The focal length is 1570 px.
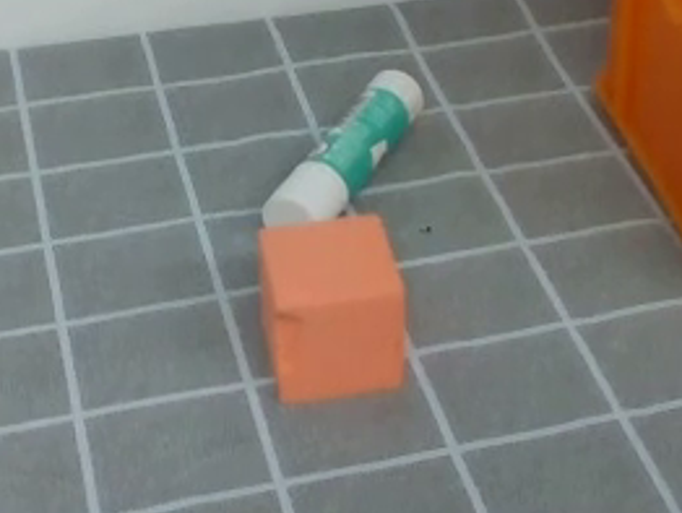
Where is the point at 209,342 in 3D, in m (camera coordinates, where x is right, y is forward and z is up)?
(-0.040, 0.475, -0.026)

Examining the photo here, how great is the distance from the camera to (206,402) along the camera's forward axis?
45.5cm

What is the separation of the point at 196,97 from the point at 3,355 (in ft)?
0.483

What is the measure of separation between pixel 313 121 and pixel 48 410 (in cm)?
16.4

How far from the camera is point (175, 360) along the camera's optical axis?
46.9 centimetres

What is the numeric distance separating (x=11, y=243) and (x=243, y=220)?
0.076 m

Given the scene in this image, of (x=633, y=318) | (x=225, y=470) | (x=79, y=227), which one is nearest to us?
(x=225, y=470)

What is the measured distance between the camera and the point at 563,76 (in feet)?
1.930

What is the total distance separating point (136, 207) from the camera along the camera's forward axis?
527 mm

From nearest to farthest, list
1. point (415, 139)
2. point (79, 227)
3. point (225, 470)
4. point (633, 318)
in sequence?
point (225, 470), point (633, 318), point (79, 227), point (415, 139)

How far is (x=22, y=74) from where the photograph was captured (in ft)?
1.940

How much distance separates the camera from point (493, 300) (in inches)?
19.26

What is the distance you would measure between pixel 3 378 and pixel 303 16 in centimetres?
22.3

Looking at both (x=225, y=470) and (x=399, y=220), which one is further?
(x=399, y=220)

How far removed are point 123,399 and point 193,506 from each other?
0.152ft

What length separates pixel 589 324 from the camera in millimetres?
480

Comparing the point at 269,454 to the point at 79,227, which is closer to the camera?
the point at 269,454

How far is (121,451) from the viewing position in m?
0.440

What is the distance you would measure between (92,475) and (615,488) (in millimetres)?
142

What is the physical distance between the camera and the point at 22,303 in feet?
1.606

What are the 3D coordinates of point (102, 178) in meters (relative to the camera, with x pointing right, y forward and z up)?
(-0.082, 0.540, 0.027)

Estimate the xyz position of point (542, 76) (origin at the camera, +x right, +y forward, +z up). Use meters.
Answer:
(0.076, 0.588, 0.068)

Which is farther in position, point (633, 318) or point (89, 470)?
point (633, 318)
